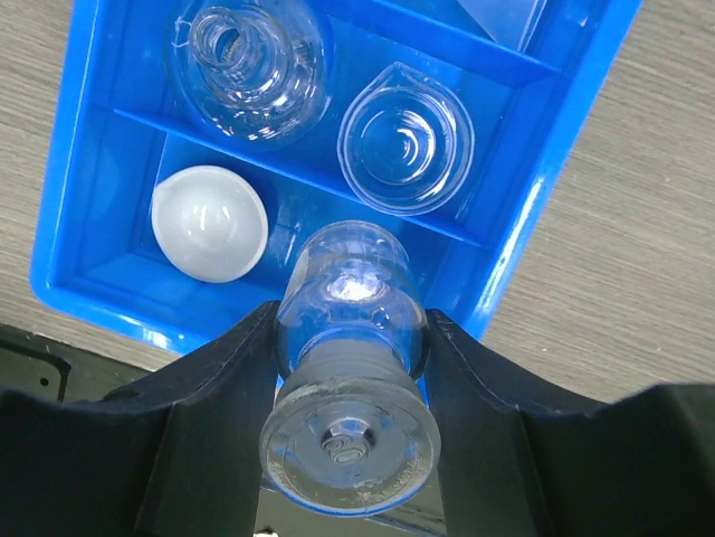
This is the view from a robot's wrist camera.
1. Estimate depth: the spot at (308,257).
Around 14.8 centimeters
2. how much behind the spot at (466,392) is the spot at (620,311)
Around 18.8 centimeters
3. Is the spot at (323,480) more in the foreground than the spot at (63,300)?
Yes
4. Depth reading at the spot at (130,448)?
Around 5.2 centimeters
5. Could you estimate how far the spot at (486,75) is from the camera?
Around 23.6 centimeters
